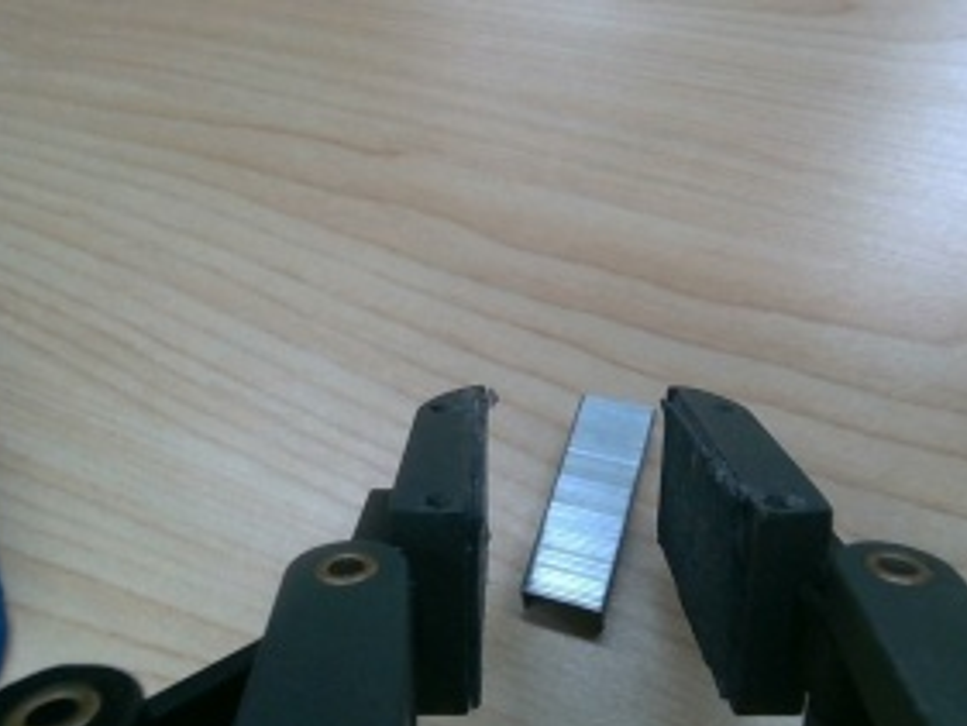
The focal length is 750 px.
1. Does the width of the unclamped staple strip at column 590, row 504 exceed 3 centimetres?
Options: No | Yes
No
